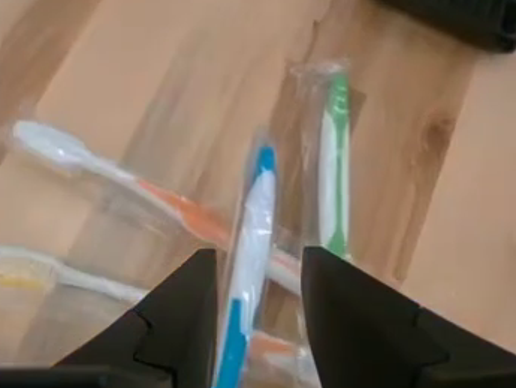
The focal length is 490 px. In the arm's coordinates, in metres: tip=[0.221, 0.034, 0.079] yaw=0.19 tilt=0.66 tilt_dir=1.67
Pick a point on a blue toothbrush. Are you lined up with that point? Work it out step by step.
Blue toothbrush: pixel (241, 259)
Spot straight below the gripper: (230, 296)
Offset right in the image ≈ 0.005 m
Offset up in the image ≈ 0.014 m
Image right, in the arm's axes = (cos(yaw), sin(yaw)) = (cos(0.19), sin(0.19)) = (0.982, 0.189)
Image up, in the arm's axes = (-sin(yaw), cos(yaw)) = (-0.189, 0.982)
Move = offset right × image right + offset up × image up = 0.005 × (0.982, 0.189) + 0.014 × (-0.189, 0.982) = (0.002, 0.015) m
Goal = tip + move = (0.221, 0.034) + (0.002, 0.015) = (0.223, 0.049) m
Length of the move = √(0.002² + 0.015²) = 0.015 m
Lined up (within 0.02 m)? 0.015 < 0.02, so yes
